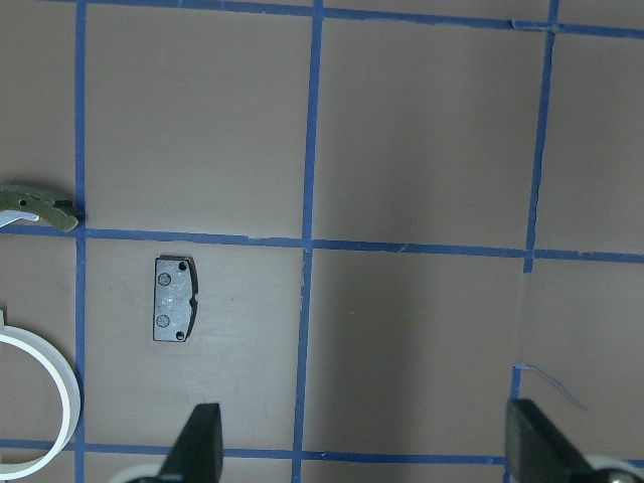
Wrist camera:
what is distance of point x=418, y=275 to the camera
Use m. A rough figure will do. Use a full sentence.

Seen from the camera, point x=418, y=275 lies at a depth of 0.51 metres.

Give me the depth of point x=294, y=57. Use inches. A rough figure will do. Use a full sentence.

Point x=294, y=57 is at a depth of 19 inches.

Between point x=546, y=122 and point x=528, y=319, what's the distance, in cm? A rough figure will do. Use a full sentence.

distance from point x=546, y=122 to point x=528, y=319 is roughly 21 centimetres

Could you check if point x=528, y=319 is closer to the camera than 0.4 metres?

No.

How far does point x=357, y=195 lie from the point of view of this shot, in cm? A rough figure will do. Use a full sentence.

The depth of point x=357, y=195 is 50 centimetres.

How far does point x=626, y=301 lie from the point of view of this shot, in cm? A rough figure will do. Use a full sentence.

The z-distance from the camera to point x=626, y=301 is 52 centimetres.

